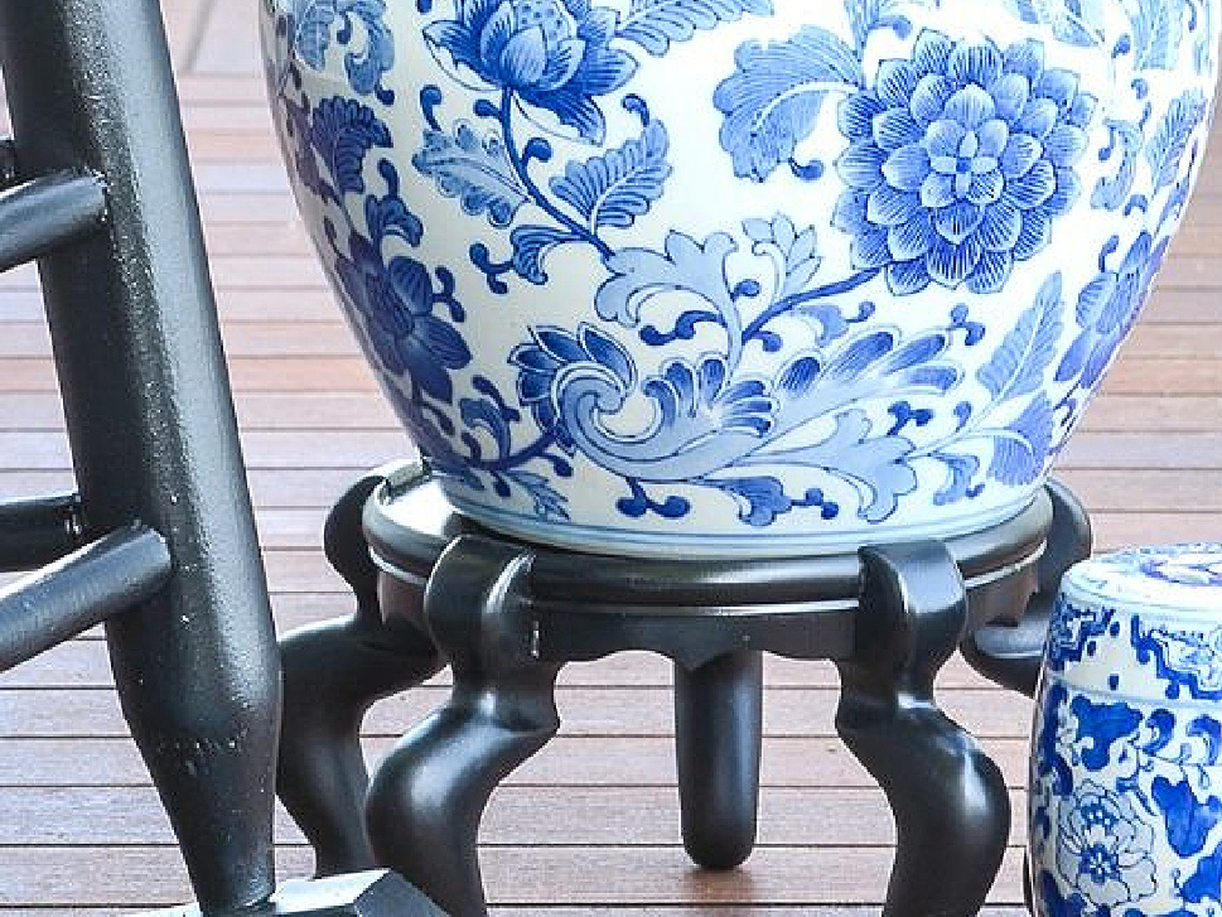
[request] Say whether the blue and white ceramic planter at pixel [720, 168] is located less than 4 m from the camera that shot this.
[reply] Yes.
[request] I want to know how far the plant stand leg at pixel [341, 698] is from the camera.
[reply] Its depth is about 2.16 m.
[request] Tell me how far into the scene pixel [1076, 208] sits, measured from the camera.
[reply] Depth: 1.98 m.
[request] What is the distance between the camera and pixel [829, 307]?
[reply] The camera is 1.95 m from pixel [829, 307].
